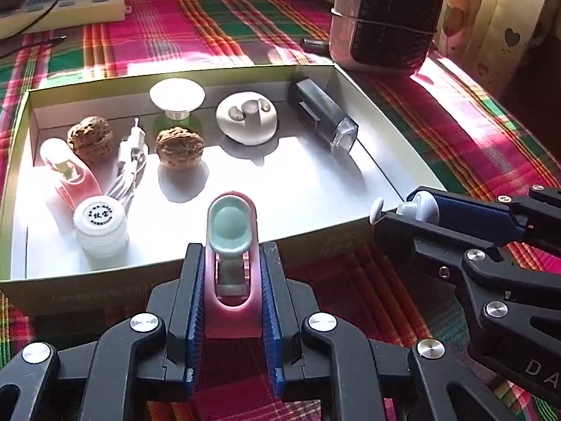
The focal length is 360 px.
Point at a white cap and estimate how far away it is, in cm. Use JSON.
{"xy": [177, 101], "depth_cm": 22.2}
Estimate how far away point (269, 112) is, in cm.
24.9
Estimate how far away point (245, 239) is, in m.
0.111
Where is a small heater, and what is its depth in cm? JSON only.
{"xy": [387, 14], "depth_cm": 29.8}
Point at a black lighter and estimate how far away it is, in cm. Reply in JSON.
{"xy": [326, 115], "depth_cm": 24.1}
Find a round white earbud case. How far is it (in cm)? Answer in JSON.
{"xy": [249, 118], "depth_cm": 24.1}
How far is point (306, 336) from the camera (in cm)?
7.5
